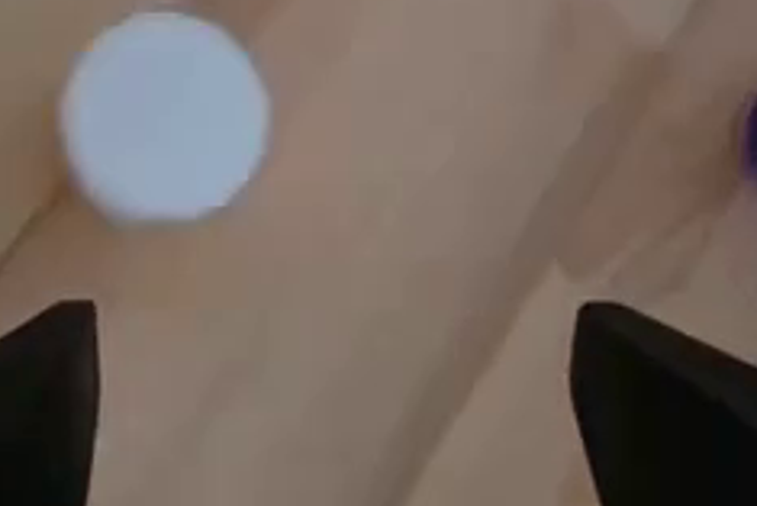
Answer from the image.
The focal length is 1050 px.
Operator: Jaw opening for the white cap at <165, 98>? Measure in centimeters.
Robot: 4.5 centimeters
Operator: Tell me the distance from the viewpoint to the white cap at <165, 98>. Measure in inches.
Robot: 8.8 inches
